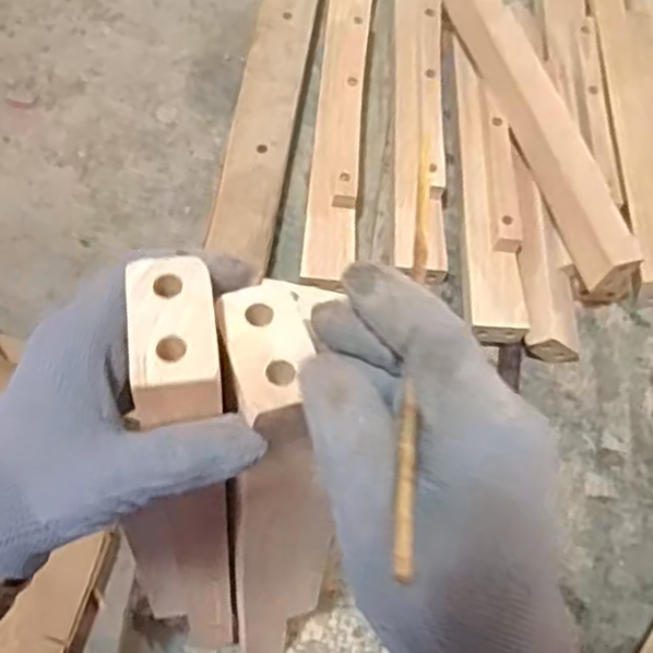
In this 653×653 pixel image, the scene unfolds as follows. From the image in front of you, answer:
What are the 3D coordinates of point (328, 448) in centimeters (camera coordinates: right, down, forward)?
(0.0, 3.5, 22.0)

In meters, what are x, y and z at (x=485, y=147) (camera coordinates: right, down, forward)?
(0.145, -0.164, 0.722)

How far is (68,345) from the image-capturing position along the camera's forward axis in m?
0.261

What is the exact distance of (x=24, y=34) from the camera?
1.821 meters

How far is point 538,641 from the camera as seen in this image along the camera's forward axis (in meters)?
0.219

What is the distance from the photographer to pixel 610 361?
688 mm

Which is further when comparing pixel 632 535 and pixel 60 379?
pixel 632 535

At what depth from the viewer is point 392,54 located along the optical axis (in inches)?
31.50

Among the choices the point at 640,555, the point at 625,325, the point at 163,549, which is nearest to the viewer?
the point at 163,549

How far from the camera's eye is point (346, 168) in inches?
27.62

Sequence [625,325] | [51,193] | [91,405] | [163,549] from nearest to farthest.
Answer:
[91,405] < [163,549] < [625,325] < [51,193]

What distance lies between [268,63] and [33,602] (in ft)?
2.922

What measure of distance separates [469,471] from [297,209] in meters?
0.530

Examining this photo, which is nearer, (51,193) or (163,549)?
(163,549)

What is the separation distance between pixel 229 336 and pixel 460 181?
520 millimetres

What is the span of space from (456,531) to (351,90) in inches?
23.39

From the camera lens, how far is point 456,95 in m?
0.771

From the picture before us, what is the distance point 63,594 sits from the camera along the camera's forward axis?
1.162 m

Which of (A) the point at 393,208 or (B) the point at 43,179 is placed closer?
(A) the point at 393,208

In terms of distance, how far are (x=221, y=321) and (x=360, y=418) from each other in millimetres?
66

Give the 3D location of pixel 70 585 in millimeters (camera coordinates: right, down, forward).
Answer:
(-404, 408, 1165)

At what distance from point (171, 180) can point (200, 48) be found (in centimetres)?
38.5

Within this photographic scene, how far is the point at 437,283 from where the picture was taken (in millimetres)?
702
